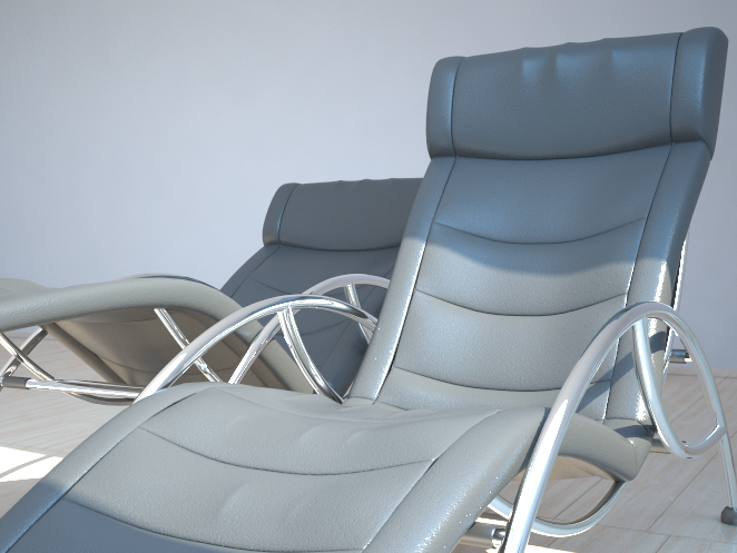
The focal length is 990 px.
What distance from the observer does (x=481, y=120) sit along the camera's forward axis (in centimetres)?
254

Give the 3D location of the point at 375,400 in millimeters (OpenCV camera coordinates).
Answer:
(17, 292, 2324)

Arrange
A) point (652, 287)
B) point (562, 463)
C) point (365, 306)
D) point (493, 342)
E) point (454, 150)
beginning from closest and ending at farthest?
point (562, 463) → point (652, 287) → point (493, 342) → point (454, 150) → point (365, 306)

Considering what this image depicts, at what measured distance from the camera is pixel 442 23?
522cm

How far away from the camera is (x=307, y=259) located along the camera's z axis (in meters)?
3.44

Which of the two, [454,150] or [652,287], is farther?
[454,150]

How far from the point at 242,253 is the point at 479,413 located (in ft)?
15.3

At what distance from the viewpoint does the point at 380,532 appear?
1.18m

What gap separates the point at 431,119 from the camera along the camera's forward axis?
2.60 metres

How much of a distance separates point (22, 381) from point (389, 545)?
1726mm

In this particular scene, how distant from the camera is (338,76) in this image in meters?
5.57

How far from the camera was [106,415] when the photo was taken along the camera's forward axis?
423cm

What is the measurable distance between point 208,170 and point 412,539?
5149 mm

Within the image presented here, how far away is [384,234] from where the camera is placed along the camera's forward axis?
3.36 metres

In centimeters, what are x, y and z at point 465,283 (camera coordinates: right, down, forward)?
(23, 2, 233)

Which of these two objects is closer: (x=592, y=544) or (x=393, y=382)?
(x=393, y=382)

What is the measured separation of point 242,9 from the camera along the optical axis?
5879mm

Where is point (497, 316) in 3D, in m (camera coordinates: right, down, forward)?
(0.30, 0.09, 2.27)

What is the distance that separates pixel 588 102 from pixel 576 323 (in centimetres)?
60

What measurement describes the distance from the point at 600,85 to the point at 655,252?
1.65 ft

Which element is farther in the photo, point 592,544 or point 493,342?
point 592,544

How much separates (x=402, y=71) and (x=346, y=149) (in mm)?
541

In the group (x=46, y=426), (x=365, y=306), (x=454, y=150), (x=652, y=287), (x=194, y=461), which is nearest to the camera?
(x=194, y=461)
